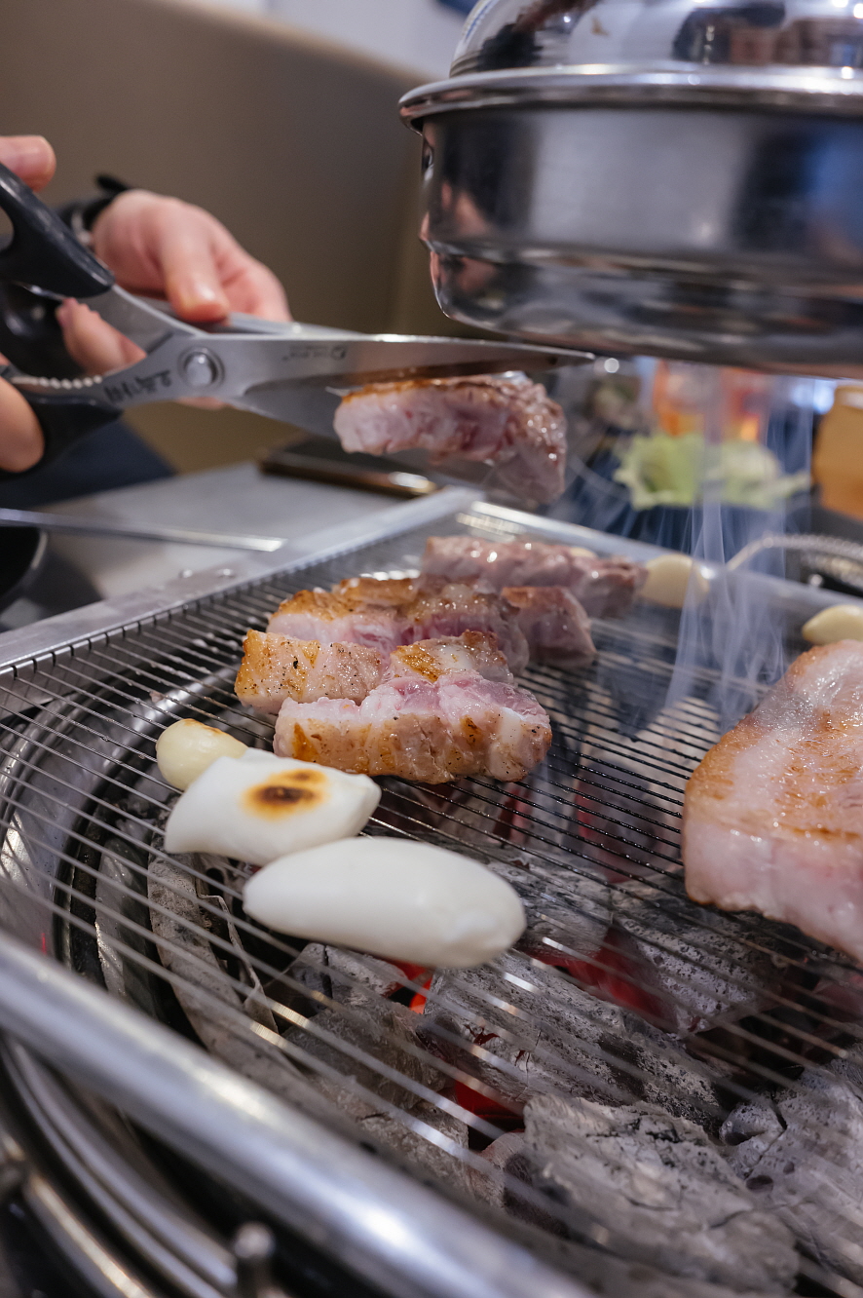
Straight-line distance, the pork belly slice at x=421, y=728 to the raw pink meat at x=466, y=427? 100 millimeters
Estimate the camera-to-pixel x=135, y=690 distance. 263 millimeters
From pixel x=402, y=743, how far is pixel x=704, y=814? 66 millimeters
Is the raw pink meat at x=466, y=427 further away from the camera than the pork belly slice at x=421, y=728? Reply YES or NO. YES
